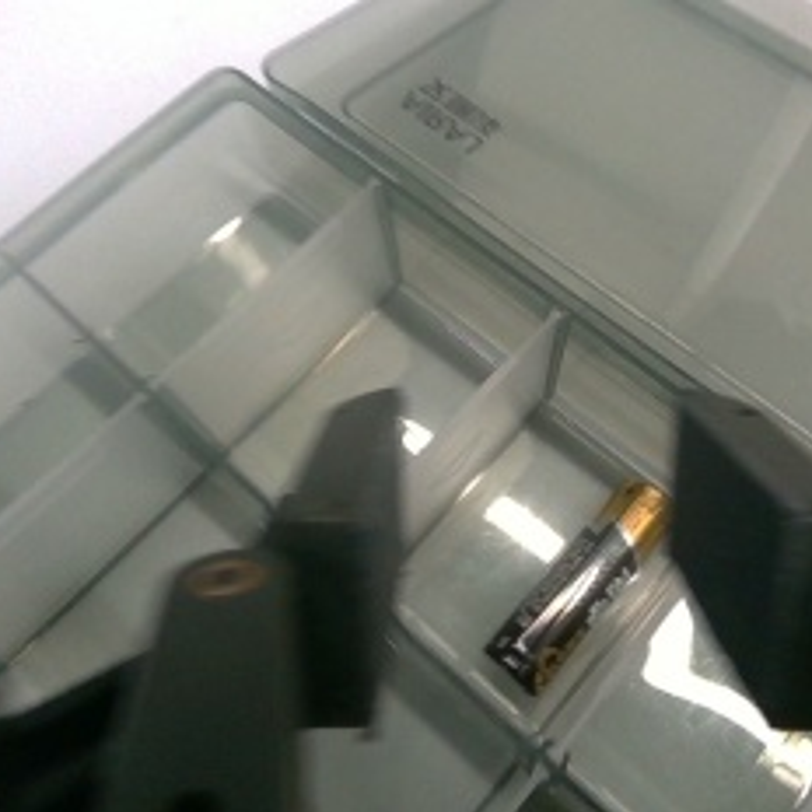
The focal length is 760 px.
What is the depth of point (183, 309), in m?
0.194
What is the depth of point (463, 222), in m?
0.159
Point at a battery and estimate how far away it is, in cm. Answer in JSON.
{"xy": [596, 568], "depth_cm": 15.6}
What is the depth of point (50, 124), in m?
0.218
